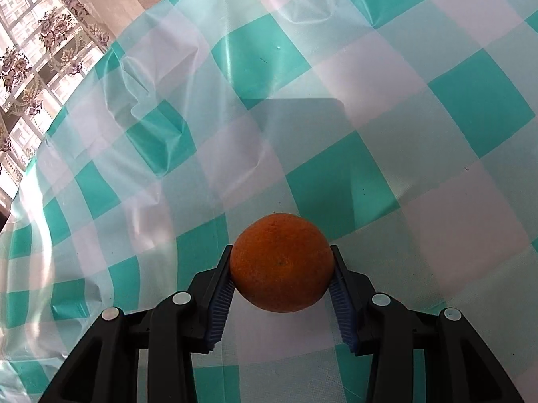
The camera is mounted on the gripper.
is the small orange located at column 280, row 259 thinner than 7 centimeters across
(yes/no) yes
